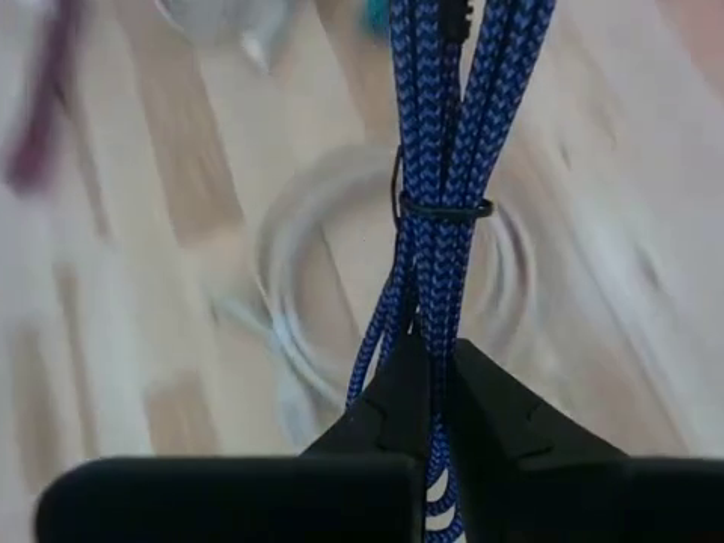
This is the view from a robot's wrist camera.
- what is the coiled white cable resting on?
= the coiled white cable is on a light wooden surface.
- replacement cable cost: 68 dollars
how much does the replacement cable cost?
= 68 dollars
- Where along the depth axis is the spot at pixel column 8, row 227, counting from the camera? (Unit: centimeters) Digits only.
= 34.4
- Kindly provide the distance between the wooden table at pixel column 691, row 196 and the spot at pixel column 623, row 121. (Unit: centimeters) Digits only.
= 5.2
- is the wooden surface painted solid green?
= no, it isn't
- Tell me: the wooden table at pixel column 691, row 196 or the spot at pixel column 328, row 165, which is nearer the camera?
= wooden table at pixel column 691, row 196
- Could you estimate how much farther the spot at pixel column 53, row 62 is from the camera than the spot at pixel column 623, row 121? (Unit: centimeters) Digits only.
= 10.2
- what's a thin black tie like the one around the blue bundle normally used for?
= holding cables or cords together
